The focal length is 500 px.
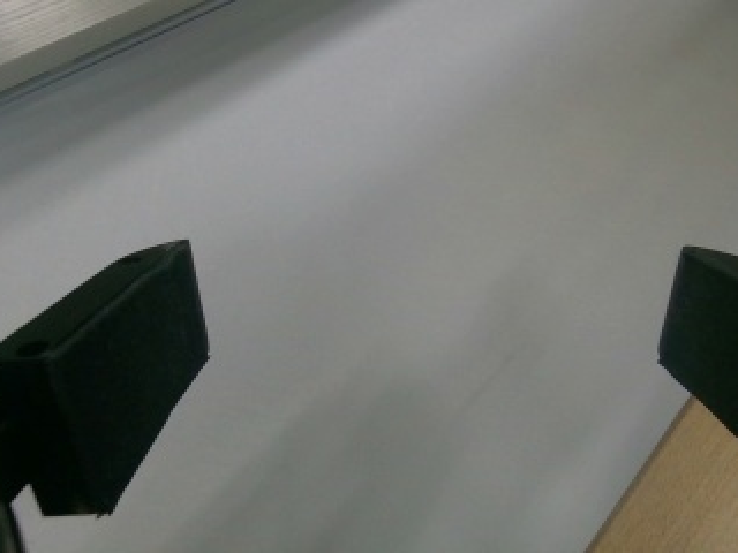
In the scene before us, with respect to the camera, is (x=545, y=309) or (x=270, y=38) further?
(x=270, y=38)

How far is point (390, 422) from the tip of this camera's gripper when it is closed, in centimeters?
4.8

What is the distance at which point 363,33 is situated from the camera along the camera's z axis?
23.0cm

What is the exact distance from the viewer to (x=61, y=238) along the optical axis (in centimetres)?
17.2

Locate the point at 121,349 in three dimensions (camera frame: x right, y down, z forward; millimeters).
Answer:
(-35, 10, 73)

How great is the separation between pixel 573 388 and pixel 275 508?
0.088 m

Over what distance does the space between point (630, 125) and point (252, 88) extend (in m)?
0.156

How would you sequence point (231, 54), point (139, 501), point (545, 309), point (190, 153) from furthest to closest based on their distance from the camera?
point (231, 54)
point (190, 153)
point (545, 309)
point (139, 501)

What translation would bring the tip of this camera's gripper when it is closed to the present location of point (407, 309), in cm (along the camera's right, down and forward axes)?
(-0.5, 0.8, 4.5)

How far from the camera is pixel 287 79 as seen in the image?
0.214 m

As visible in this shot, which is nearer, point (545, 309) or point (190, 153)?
point (545, 309)

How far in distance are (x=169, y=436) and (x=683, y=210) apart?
18.4cm

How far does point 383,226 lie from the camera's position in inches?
6.79

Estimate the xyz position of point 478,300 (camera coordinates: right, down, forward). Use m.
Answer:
(0.035, 0.008, 0.157)

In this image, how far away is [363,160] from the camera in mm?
189

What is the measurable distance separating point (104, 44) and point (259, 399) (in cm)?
17.0

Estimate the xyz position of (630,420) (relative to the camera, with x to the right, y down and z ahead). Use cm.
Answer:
(7.4, 4.1, 13.6)

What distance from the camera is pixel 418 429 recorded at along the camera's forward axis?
0.136 m

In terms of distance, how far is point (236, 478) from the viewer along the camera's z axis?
13.1 centimetres

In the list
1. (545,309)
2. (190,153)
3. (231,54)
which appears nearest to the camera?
(545,309)

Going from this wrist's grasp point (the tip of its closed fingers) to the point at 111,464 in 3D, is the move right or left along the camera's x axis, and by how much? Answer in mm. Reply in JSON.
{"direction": "left", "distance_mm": 52}

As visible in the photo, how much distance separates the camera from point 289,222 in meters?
0.174

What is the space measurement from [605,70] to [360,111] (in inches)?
4.38

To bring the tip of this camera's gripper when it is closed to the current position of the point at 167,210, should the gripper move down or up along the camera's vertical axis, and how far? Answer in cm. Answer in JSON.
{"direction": "up", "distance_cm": 2.5}

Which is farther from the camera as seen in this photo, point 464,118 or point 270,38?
point 270,38

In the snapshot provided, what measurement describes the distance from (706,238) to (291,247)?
14.4 centimetres

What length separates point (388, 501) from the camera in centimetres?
12.7
